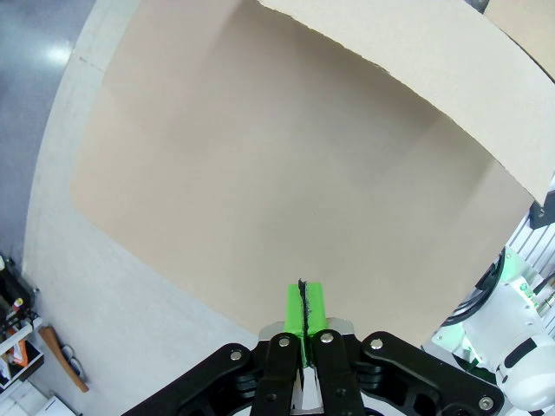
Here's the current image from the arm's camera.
> Distance between the spot at [278, 89] and the spot at [218, 323] please
(in millimeters) Return JSON.
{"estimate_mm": 1389}
> Which is closer to where the photo was taken from, the spot at [500, 26] or the spot at [278, 89]? Return JSON.
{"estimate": "spot at [500, 26]"}
> The spot at [218, 323] is how far from the camera in millimeters? Return JSON.
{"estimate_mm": 1503}
> Okay, how far behind the spot at [408, 354] does the spot at [140, 315] sit in millimeters? Return JSON.
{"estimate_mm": 1512}
> Along the viewing direction, how far away is the spot at [125, 145] in millimeters? Return JSON.
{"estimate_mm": 402}
> Measure how far the spot at [140, 315] and the spot at [125, 145] are from each other. (in millimeters) Return JSON.
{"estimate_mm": 1490}
> How far off is the spot at [257, 74] from the spot at [408, 354] in millimeters? Return JSON.
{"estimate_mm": 337}
> Please tell me the depth of the spot at [257, 74] as seen from the camera. (in millimeters) Return JSON.
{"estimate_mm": 347}
